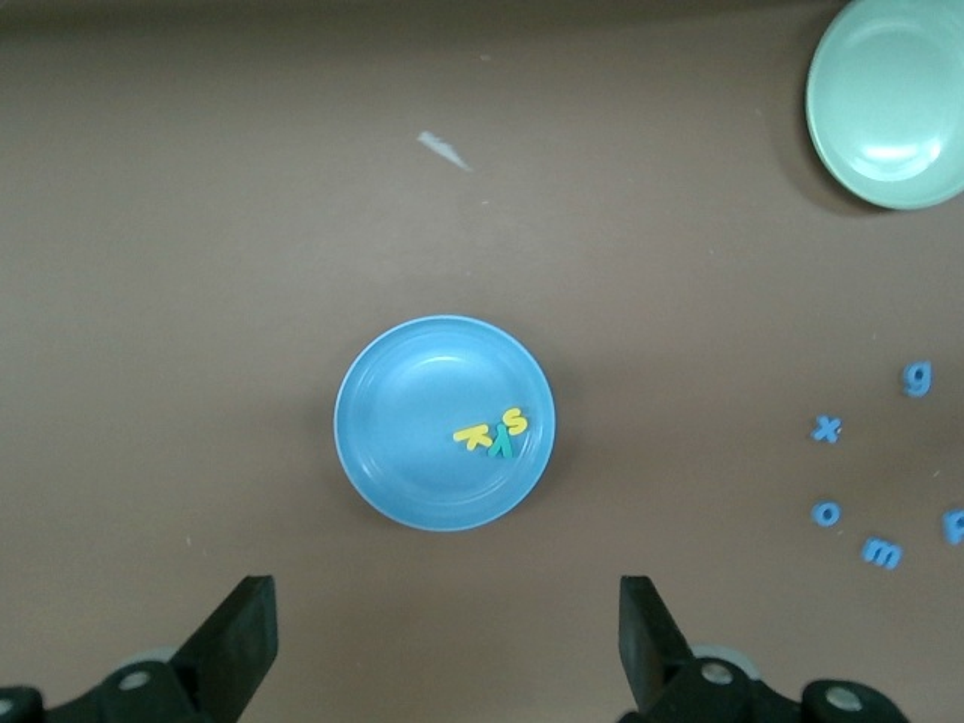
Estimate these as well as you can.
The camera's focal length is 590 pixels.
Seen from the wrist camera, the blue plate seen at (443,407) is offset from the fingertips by 3.0 centimetres to the left.
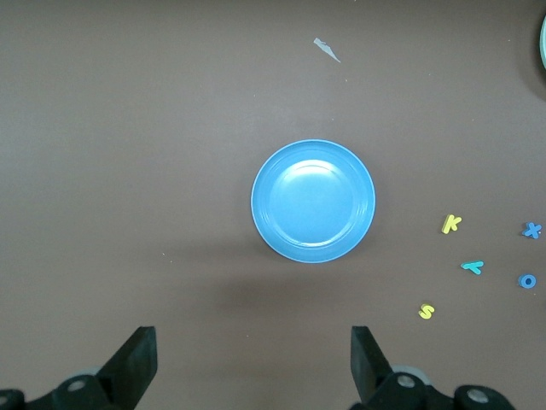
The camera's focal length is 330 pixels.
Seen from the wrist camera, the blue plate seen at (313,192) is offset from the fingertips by 7.2 centimetres to the right.
